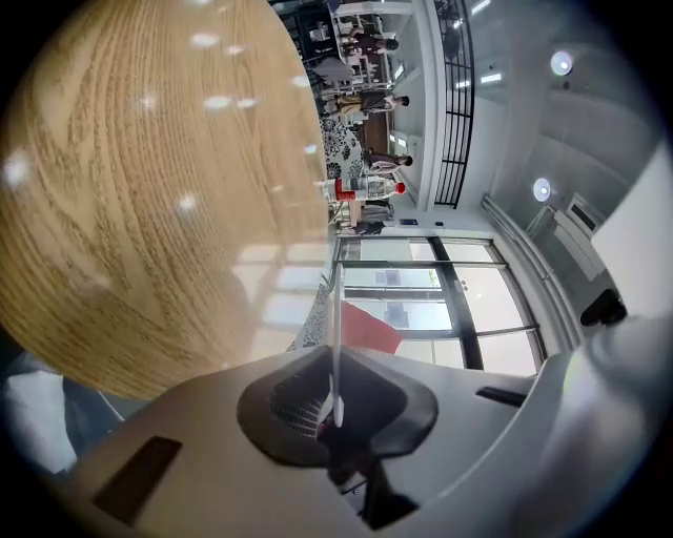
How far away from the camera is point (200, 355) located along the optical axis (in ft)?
0.262

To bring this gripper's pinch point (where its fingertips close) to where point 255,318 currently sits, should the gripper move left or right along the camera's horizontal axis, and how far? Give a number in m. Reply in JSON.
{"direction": "left", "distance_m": 0.087}

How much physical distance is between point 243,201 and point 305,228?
16.5 cm

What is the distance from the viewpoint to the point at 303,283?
280mm

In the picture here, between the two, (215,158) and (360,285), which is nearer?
(215,158)

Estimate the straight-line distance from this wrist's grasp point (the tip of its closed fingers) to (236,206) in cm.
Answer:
14.1

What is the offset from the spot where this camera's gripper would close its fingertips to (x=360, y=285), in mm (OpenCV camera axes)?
(502, 275, 2900)

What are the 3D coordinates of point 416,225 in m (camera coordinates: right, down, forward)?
(1.980, -1.025, 3.445)

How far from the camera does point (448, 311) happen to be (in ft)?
7.560

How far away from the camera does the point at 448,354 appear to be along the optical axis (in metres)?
1.887

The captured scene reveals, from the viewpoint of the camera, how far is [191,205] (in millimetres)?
77

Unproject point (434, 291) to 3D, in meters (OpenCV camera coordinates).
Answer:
(1.863, 0.430, 2.614)

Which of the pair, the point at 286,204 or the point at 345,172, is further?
the point at 345,172

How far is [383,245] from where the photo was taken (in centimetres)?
355.3

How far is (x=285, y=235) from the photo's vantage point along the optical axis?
0.693 feet

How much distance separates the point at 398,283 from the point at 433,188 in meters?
2.754

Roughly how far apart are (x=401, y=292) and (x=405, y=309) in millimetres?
338

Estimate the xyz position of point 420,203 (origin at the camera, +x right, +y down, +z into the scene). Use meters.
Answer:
(2.351, -1.775, 3.821)

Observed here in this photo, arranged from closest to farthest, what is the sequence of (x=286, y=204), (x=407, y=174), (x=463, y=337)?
(x=286, y=204) → (x=463, y=337) → (x=407, y=174)

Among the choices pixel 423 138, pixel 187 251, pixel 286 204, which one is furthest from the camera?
pixel 423 138

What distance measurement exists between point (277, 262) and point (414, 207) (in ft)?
15.556

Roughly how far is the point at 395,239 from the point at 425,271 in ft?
3.586

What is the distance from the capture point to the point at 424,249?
10.737ft

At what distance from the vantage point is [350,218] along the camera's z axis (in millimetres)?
3057

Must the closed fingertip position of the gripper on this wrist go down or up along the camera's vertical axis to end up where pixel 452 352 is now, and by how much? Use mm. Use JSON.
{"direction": "down", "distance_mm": 1221}

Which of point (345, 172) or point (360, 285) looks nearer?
point (345, 172)

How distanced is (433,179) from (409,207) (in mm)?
989
